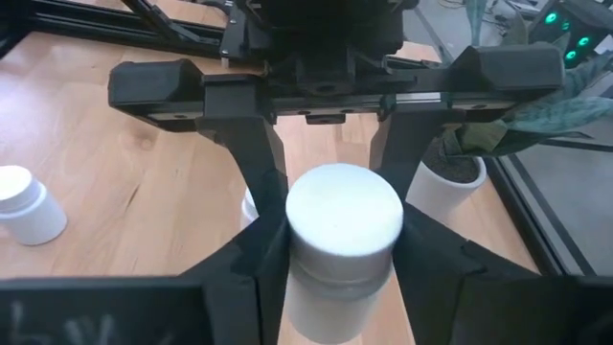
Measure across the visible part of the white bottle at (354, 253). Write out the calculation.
Actual size ≈ 2.9 cm
Edges: (291, 253), (390, 253)
Apparent size = 390 - 291 = 99 px
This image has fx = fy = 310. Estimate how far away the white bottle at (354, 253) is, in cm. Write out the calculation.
Distance = focal length · actual size / apparent size = 310 · 2.9 / 99 = 9.1 cm
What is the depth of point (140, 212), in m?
0.320
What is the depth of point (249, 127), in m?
0.136
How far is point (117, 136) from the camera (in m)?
0.377
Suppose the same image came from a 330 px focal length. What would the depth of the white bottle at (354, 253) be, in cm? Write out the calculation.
Distance = focal length · actual size / apparent size = 330 · 2.9 / 99 = 9.7 cm
